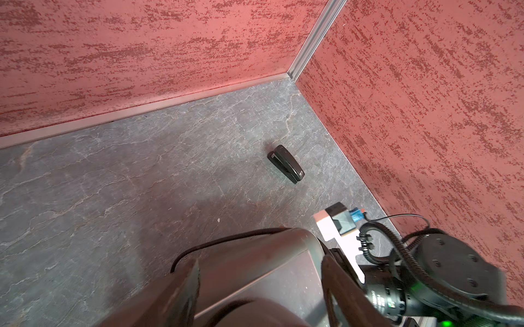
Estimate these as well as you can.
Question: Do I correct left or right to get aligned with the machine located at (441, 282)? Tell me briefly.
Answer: Right, no doubt.

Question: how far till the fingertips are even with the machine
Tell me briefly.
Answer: Estimated 5.2 centimetres.

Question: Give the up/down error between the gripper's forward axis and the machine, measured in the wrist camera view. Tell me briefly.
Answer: 9.7 centimetres down.

